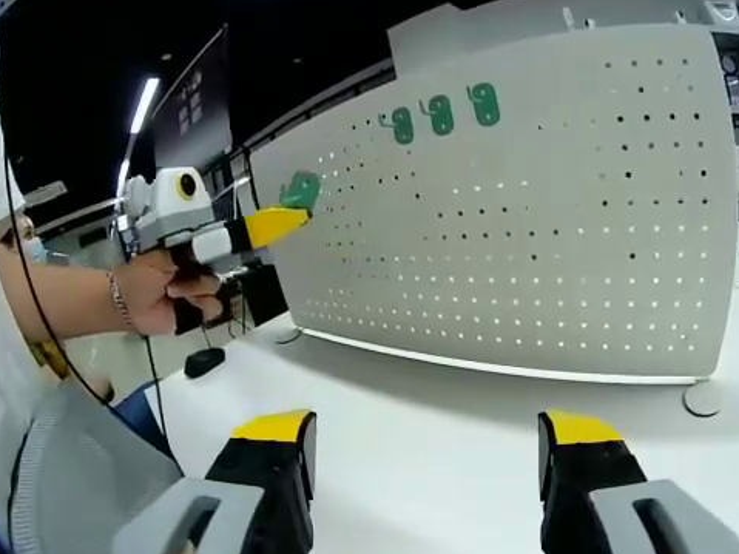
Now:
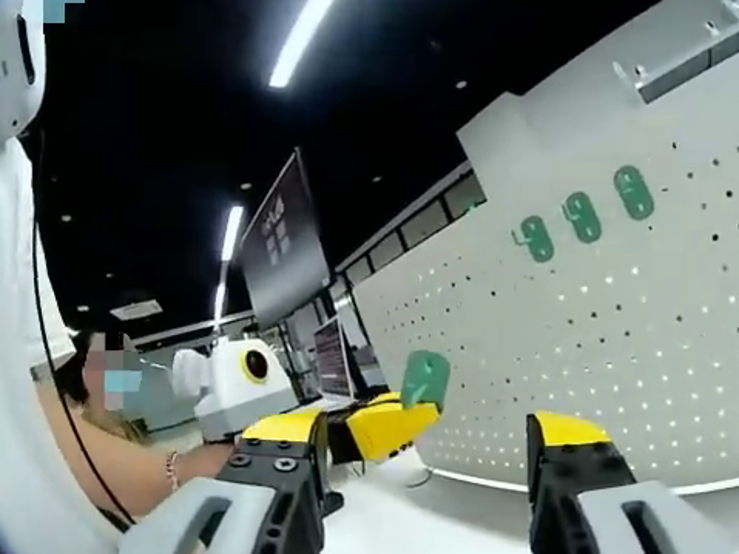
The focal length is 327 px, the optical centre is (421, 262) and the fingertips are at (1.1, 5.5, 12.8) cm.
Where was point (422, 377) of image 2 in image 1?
[298, 190]
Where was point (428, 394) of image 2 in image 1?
[300, 201]
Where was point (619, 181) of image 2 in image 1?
[475, 92]
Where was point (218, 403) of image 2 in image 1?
[155, 216]
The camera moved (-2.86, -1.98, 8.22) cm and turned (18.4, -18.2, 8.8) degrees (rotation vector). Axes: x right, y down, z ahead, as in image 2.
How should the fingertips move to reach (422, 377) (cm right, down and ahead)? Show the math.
Same point in image 1: (298, 190)
Lens distortion: too large to triangulate
Estimated depth ~ 17.3 cm
Right of the camera ~ 0.1 cm
Down from the camera ~ 6.4 cm
Offset = (right, down, depth) - fingertips = (0.1, 6.4, 17.3) - (1.1, 5.5, 12.8) = (-1.0, 0.9, 4.5) cm
Would closing now pinch that exact spot? no
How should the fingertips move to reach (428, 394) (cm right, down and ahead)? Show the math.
Same point in image 1: (300, 201)
Lens distortion: too large to triangulate
Estimated depth ~ 17.0 cm
Right of the camera ~ 0.4 cm
Down from the camera ~ 7.3 cm
Offset = (right, down, depth) - fingertips = (0.4, 7.3, 17.0) - (1.1, 5.5, 12.8) = (-0.7, 1.8, 4.2) cm
Would closing now pinch that exact spot? no
